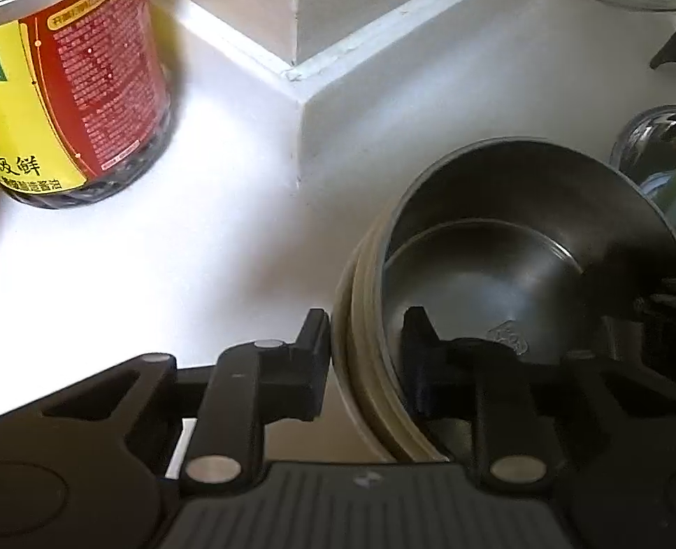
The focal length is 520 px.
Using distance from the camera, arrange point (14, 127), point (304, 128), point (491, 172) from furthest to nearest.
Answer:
1. point (304, 128)
2. point (14, 127)
3. point (491, 172)

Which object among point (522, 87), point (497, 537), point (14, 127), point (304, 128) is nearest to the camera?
point (497, 537)

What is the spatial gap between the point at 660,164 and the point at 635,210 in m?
0.150

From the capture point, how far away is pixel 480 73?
31.7 cm

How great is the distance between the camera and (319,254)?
246 millimetres

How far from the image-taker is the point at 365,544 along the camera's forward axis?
2.06 inches

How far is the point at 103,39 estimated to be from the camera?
0.176 m

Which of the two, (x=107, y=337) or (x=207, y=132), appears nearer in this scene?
(x=107, y=337)

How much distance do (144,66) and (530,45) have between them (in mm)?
277

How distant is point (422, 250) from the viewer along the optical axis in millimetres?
183

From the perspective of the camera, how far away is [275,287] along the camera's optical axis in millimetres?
236

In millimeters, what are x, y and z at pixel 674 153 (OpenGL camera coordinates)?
(207, 67, -264)

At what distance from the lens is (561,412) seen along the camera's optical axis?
0.088 meters

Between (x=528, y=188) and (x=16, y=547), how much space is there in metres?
0.171

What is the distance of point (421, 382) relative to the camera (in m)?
0.103

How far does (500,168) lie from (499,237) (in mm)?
33

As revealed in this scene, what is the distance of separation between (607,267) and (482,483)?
0.134 meters

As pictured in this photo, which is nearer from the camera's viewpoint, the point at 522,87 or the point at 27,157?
the point at 27,157

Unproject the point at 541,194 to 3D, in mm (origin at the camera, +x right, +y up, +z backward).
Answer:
(70, 26, -169)

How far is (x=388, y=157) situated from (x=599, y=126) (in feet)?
0.508

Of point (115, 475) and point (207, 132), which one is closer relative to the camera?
point (115, 475)

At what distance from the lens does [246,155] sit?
0.267 metres

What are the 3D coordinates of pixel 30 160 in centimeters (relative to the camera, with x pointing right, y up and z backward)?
(-14.0, 4.6, -20.2)
